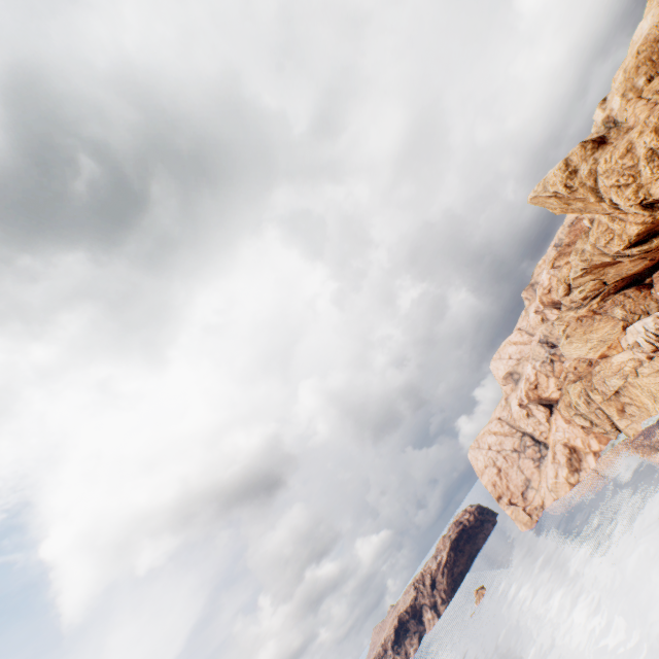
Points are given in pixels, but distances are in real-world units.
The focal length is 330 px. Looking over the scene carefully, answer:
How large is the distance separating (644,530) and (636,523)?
340 cm

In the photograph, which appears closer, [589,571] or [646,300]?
[589,571]

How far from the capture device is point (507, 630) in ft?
255

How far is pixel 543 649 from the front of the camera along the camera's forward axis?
60188mm

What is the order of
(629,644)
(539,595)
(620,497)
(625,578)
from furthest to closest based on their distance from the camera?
(539,595) > (620,497) > (625,578) > (629,644)

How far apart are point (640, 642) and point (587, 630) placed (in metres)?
13.3

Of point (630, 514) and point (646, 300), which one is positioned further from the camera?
point (646, 300)

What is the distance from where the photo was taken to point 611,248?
68875 millimetres

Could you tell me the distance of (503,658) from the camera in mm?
71375

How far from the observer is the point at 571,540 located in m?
76.5

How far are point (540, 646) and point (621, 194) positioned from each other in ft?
265

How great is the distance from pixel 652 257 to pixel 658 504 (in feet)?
166

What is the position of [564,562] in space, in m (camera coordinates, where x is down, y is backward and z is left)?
(51.58, -72.88, -52.04)

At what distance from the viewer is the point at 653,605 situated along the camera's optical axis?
43.8 meters

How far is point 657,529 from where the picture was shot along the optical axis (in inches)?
2061

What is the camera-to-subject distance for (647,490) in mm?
61562

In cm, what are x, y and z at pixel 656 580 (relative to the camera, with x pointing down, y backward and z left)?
(3505, -4606, -4570)

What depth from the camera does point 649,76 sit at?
50.7m

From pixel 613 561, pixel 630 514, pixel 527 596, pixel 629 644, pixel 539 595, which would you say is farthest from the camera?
pixel 527 596

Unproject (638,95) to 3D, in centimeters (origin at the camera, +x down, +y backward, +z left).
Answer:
(-3688, -5188, -4871)

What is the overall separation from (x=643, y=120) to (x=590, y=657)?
258ft

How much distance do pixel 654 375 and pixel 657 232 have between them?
35.8m

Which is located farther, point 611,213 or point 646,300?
point 646,300
